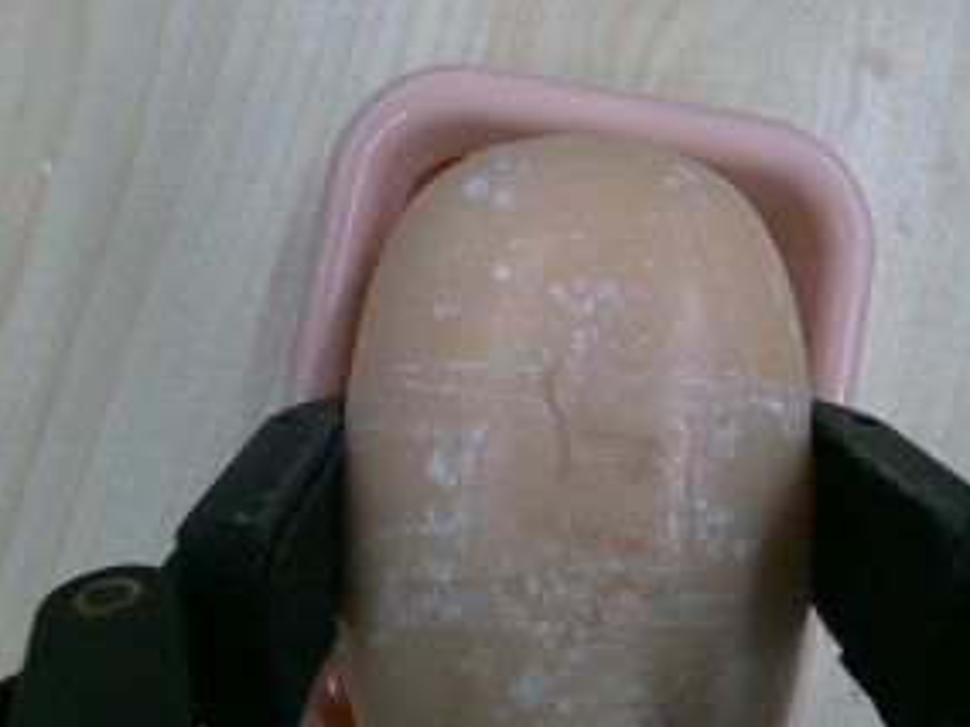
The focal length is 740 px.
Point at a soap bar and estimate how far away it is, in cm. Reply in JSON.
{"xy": [578, 472], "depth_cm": 7.4}
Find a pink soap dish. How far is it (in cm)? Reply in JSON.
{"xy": [455, 110], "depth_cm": 11.6}
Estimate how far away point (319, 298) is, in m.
0.11
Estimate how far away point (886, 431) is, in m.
0.09
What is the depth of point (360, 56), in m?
0.14
